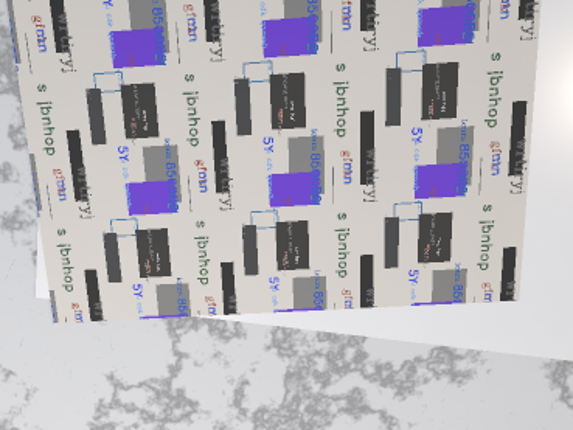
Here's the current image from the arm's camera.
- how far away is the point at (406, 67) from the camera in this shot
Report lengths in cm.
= 32.3
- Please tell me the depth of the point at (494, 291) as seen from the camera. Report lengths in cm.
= 35.5
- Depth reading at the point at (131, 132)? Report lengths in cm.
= 31.4
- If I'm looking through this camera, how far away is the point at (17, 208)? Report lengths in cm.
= 31.7
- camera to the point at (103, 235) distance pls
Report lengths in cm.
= 32.4
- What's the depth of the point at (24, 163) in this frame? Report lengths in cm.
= 31.3
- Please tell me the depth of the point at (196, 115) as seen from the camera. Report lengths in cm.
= 31.6
